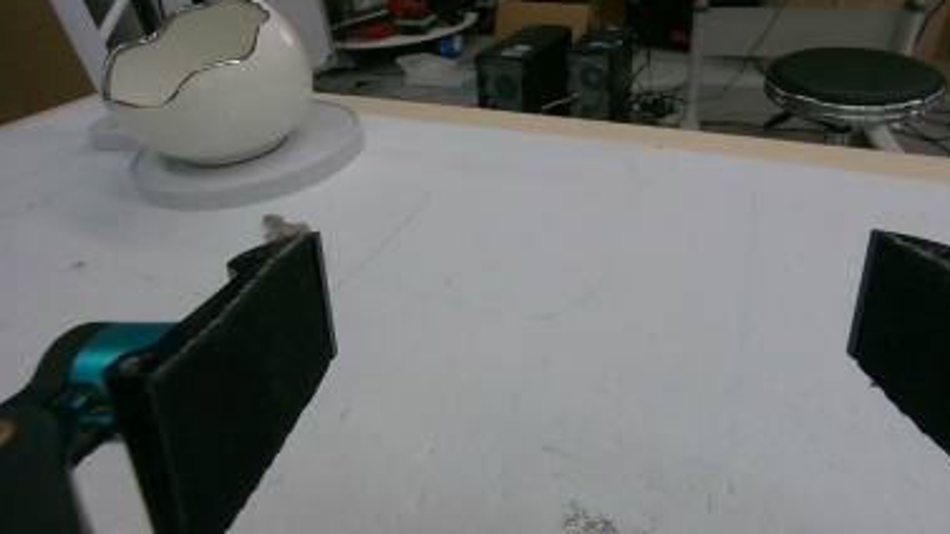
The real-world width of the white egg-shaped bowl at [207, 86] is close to 12.4 centimeters.
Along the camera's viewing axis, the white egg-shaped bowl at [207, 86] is 34.0 centimeters out.
